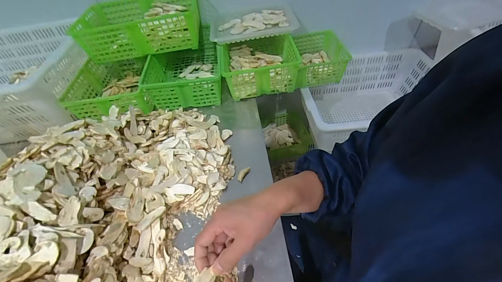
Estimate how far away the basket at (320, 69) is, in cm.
84.8
